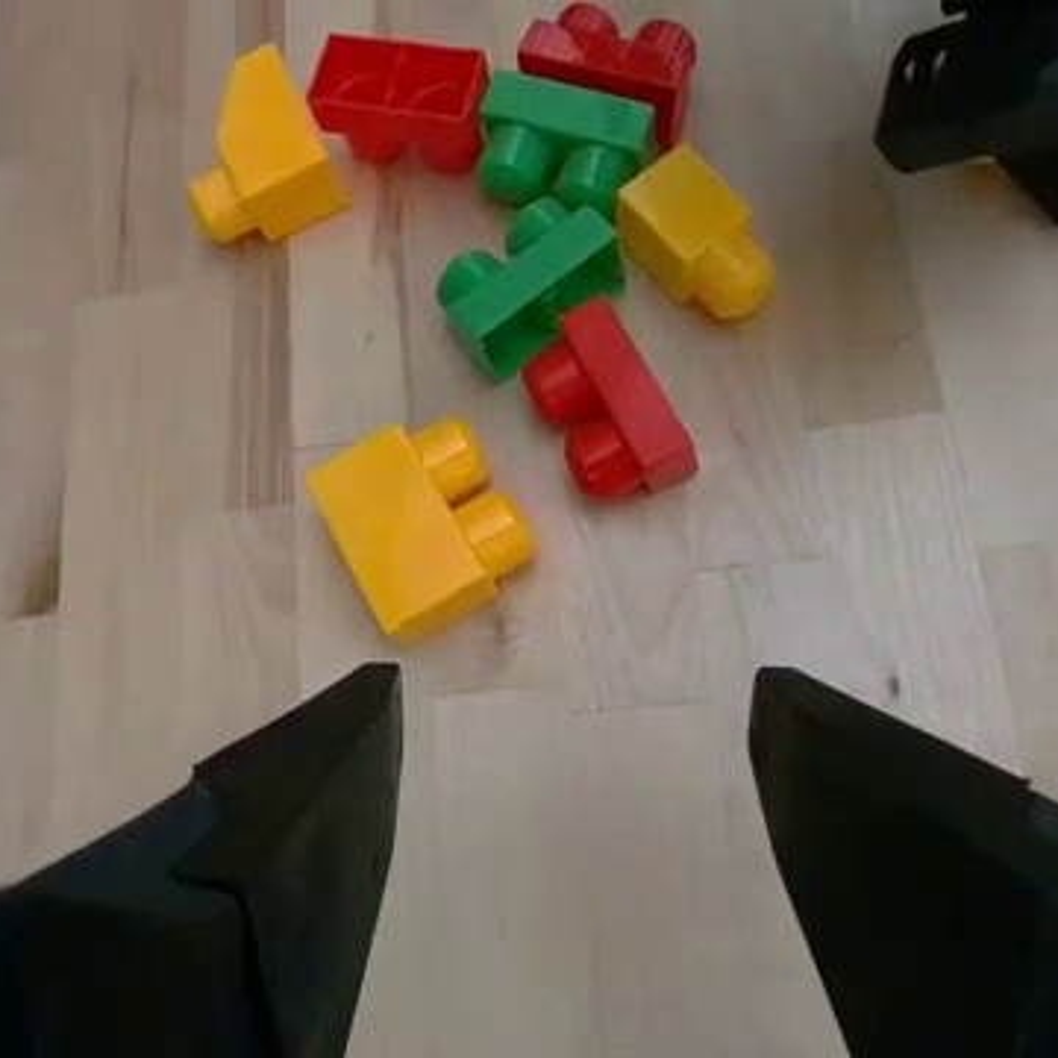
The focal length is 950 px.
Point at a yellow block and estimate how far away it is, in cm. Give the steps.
Position in the image: (274, 192)
Edge pixels: (224, 105), (288, 234)
Size in pixels = sqrt((288 - 224)^2 + (234 - 105)^2) = 144 px
True size: about 5.4 cm
Depth = focal length * true size / size in pixels = 950 * 5.4 / 144 = 35.6 cm
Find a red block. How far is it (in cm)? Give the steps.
Position in the image: (595, 392)
Edge pixels: (561, 334), (650, 489)
Size in pixels = sqrt((650 - 561)^2 + (489 - 334)^2) = 179 px
True size: about 6.2 cm
Depth = focal length * true size / size in pixels = 950 * 6.2 / 179 = 32.9 cm
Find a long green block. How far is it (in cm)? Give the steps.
Position in the image: (568, 133)
Edge pixels: (487, 131), (638, 168)
Size in pixels = sqrt((638 - 487)^2 + (168 - 131)^2) = 155 px
True size: about 5.8 cm
Depth = focal length * true size / size in pixels = 950 * 5.8 / 155 = 35.5 cm
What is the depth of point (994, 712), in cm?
29.9
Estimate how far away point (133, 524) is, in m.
0.361
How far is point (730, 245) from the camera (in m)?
0.325
